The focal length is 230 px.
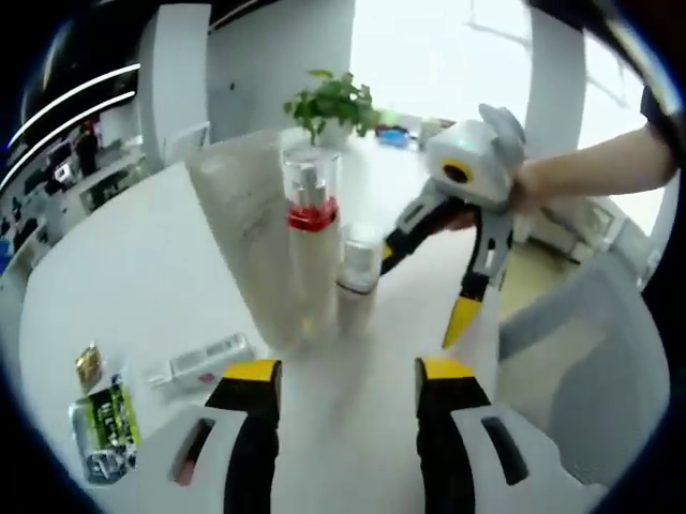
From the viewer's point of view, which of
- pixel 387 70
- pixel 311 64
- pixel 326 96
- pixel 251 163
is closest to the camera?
pixel 251 163

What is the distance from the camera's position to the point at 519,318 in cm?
21.1

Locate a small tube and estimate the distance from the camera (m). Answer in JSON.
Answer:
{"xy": [202, 362], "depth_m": 0.152}

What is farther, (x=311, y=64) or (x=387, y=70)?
(x=311, y=64)

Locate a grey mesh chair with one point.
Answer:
(584,353)

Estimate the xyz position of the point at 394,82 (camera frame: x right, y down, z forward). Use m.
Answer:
(0.464, -1.727, 1.756)

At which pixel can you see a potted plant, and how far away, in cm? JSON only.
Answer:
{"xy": [332, 105], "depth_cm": 69.9}

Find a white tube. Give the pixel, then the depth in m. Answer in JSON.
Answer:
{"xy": [238, 209], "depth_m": 0.097}

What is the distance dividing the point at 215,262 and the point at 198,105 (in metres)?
2.87

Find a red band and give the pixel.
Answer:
[312, 217]

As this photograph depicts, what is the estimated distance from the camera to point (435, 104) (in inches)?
68.75

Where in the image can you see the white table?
[139, 268]

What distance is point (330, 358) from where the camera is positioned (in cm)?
20.3

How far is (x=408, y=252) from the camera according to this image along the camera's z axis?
0.22m

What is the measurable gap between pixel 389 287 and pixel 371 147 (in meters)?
0.83

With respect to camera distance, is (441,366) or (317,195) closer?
(441,366)

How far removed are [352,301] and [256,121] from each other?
3.24m

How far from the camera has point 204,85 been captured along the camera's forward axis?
1734 millimetres

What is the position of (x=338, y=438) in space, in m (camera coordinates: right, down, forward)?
(-0.008, 0.148, 0.142)

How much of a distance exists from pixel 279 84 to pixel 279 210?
9.815 ft

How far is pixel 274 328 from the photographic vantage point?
0.514 feet

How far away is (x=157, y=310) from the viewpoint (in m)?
0.21

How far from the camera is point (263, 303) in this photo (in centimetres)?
13.6
